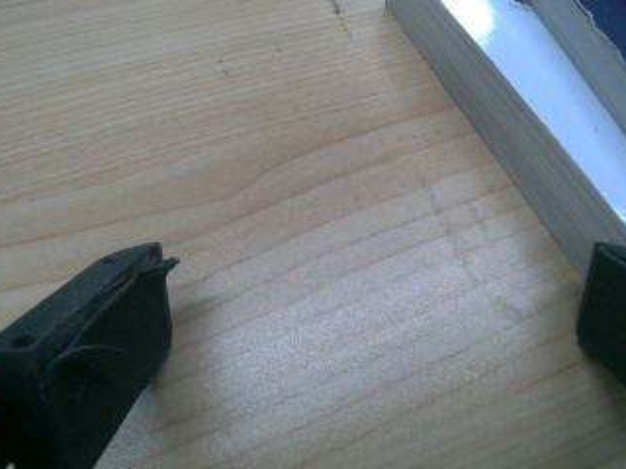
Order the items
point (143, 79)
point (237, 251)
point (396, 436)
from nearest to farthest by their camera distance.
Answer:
point (396, 436), point (237, 251), point (143, 79)

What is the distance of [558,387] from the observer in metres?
0.091

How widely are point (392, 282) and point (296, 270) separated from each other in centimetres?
2.4

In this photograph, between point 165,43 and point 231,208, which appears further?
point 165,43

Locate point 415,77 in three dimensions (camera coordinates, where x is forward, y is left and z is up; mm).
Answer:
(132, -32, 49)

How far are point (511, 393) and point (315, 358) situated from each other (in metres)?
0.044

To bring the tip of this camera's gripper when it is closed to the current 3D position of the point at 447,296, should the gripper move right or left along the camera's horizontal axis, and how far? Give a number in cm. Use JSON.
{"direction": "right", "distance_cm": 1.9}

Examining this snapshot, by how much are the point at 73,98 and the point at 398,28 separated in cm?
10.7

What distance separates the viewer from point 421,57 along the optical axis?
0.135m

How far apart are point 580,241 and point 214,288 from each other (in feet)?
0.290

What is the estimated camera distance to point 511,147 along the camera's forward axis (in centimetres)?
10.9

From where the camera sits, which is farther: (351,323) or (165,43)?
(165,43)

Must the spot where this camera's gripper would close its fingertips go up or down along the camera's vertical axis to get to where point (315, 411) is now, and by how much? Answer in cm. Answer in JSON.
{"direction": "down", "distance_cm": 3.1}

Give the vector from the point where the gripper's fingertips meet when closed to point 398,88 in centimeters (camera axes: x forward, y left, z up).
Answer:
(1.7, -1.3, 5.3)

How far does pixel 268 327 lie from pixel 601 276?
0.069 m

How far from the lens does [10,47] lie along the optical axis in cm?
14.6

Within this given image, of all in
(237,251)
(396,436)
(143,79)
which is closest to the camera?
(396,436)

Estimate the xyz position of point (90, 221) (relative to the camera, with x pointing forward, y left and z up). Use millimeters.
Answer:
(115, 59, 3)

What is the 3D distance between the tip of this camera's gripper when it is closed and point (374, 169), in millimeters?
26

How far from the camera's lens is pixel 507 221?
10.9cm

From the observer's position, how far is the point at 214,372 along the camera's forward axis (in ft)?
0.317

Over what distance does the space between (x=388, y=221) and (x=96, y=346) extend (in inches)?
2.84

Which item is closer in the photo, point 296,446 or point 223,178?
point 296,446

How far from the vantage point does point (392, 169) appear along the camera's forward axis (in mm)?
117

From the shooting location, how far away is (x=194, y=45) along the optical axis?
142 millimetres

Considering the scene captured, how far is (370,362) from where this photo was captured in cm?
9.6

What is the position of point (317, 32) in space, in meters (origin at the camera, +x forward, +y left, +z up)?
(0.143, -0.002, 0.068)
